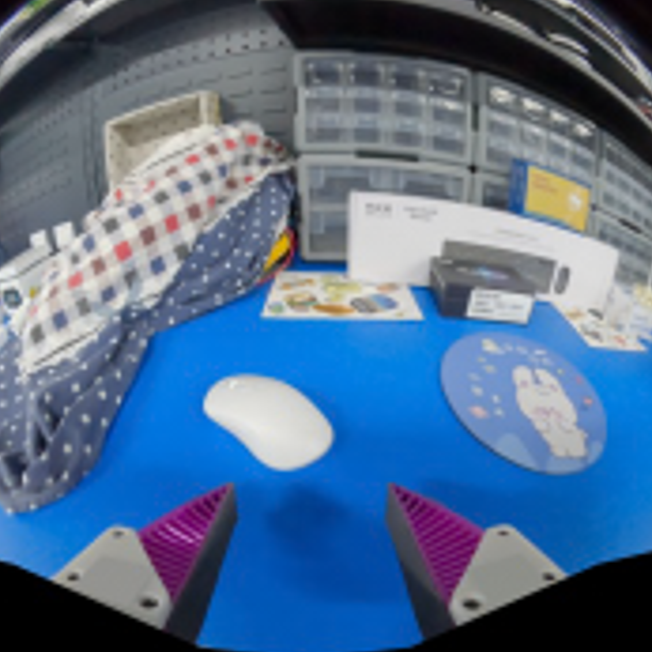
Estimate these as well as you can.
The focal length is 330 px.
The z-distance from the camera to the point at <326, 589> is 0.150 m.
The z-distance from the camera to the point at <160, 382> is 0.309 m.
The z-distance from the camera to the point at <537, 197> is 0.404 m.
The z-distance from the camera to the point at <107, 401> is 0.249 m.
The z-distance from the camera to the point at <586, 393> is 0.291 m.
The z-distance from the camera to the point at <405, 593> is 0.145 m.
